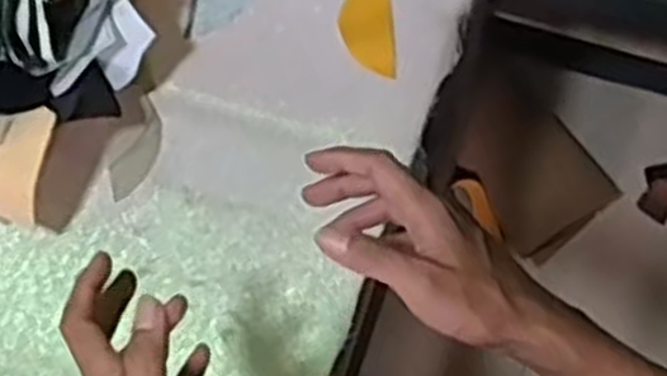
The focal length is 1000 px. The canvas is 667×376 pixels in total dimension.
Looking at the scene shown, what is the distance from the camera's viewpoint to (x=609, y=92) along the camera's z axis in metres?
1.613

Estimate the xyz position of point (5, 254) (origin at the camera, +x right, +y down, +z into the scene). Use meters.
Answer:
(-0.277, 0.056, 0.858)

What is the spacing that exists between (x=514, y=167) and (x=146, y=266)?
85.8 cm

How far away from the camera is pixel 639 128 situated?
5.298ft

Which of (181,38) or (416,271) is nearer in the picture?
(416,271)

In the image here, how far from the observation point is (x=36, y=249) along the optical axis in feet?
2.818

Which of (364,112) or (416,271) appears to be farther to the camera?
(364,112)

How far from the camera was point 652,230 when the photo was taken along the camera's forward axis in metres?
1.559

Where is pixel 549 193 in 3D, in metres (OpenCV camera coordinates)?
(0.343, 0.009, 1.576)

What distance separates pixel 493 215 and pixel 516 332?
41.67 inches

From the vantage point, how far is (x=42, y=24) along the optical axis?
735mm

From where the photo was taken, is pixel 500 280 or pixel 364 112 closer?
pixel 500 280

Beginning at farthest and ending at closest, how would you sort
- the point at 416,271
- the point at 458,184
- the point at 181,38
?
1. the point at 458,184
2. the point at 181,38
3. the point at 416,271

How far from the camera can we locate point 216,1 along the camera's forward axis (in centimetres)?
90.4

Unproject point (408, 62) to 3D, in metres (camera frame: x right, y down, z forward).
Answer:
(0.066, -0.109, 0.873)

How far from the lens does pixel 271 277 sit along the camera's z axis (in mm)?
833

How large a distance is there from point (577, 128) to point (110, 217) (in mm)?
963

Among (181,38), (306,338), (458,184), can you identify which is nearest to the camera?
(306,338)

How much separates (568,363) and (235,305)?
37.7 cm

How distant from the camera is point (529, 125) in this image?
61.63 inches

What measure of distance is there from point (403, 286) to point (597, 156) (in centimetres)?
117.0

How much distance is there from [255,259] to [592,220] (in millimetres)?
880

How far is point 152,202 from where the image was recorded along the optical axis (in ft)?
2.817
